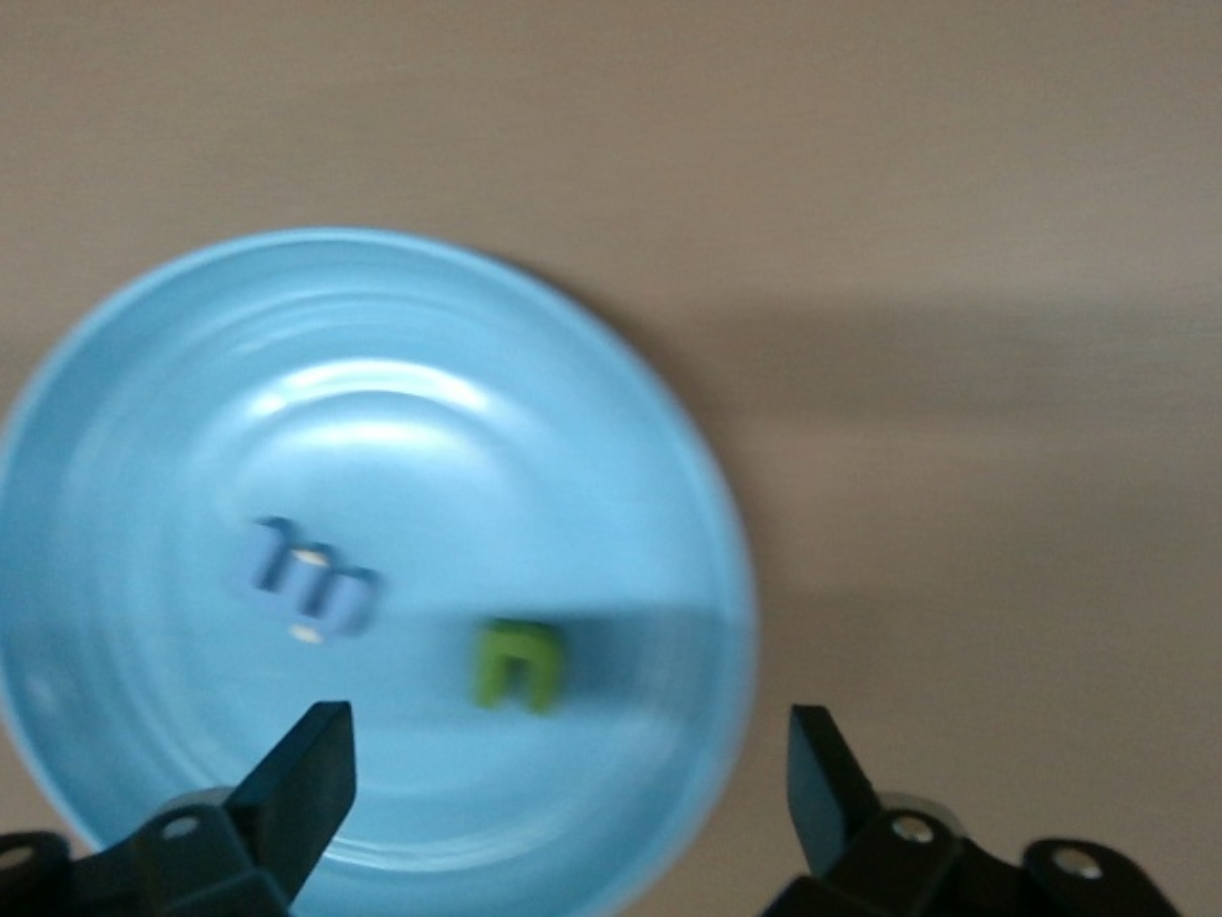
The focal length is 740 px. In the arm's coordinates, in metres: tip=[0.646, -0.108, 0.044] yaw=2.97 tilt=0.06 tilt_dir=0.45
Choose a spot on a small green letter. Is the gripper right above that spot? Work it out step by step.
Small green letter: pixel (518, 661)
Spot straight below the gripper: (588, 669)
Offset right in the image ≈ -0.020 m
Offset up in the image ≈ 0.003 m
Image right, in the arm's axes = (cos(yaw), sin(yaw)) = (cos(2.97), sin(2.97)) = (-0.985, 0.171)
Image up, in the arm's axes = (-sin(yaw), cos(yaw)) = (-0.171, -0.985)
Move = offset right * image right + offset up * image up = -0.020 * (-0.985, 0.171) + 0.003 * (-0.171, -0.985) = (0.019, -0.006) m
New position = tip + move = (0.646, -0.108) + (0.019, -0.006) = (0.665, -0.114) m
Distance to move = sqrt(0.019^2 + (-0.006)^2) = 0.01992 m
Lined up (within 0.02 m)? 0.01992 < 0.02, so yes
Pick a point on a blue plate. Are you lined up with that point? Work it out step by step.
Blue plate: pixel (384, 383)
Spot straight below the gripper: (588, 669)
Offset right in the image ≈ -0.052 m
Offset up in the image ≈ 0.080 m
Image right, in the arm's axes = (cos(yaw), sin(yaw)) = (cos(2.97), sin(2.97)) = (-0.985, 0.171)
Image up, in the arm's axes = (-sin(yaw), cos(yaw)) = (-0.171, -0.985)
Move = offset right * image right + offset up * image up = -0.052 * (-0.985, 0.171) + 0.080 * (-0.171, -0.985) = (0.038, -0.088) m
New position = tip + move = (0.646, -0.108) + (0.038, -0.088) = (0.684, -0.196) m
Distance to move = sqrt(0.038^2 + (-0.088)^2) = 0.096 m
Lined up (within 0.02 m)? 0.096 >= 0.02, so no
